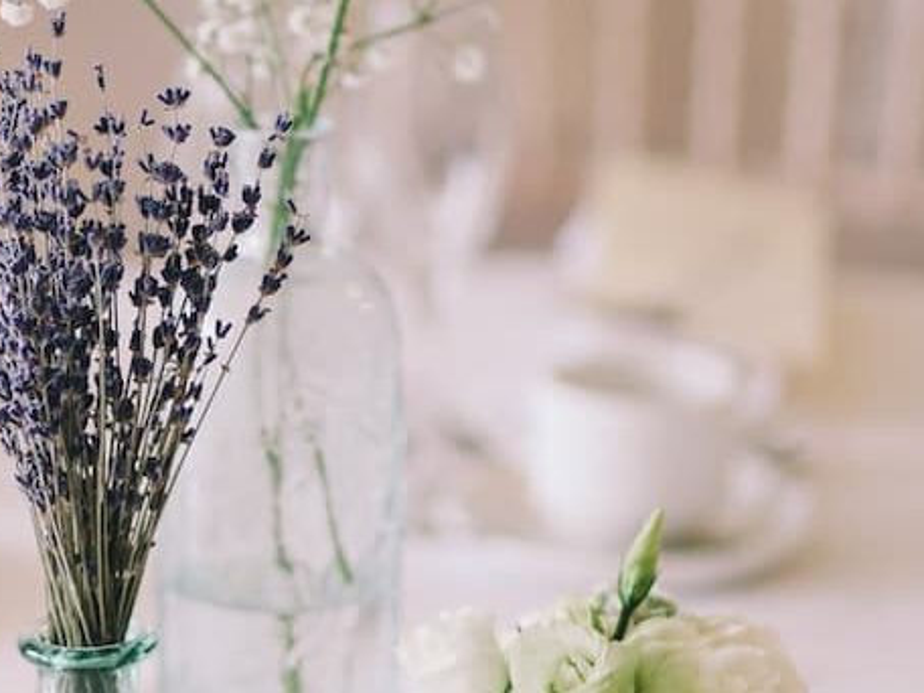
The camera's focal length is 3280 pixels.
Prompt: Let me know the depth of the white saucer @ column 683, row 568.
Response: 1.416 m

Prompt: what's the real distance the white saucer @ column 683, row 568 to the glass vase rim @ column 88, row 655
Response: 0.445 m

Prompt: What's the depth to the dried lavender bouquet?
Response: 1.029 m

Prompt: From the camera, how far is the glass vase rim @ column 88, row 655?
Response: 1.050 m

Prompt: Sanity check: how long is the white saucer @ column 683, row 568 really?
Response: 0.148 m

